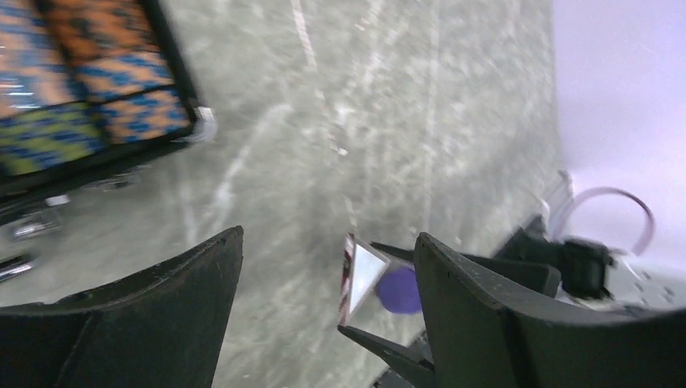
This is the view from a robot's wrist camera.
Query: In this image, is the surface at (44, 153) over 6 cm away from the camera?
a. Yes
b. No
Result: a
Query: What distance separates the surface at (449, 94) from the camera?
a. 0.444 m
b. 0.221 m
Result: a
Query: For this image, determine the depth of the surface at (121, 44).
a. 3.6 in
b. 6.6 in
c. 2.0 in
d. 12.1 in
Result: b
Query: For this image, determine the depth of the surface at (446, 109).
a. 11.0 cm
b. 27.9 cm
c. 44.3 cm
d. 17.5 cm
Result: c
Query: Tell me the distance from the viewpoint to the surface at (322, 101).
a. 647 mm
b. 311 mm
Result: b
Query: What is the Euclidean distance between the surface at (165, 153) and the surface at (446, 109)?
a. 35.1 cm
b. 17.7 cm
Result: a
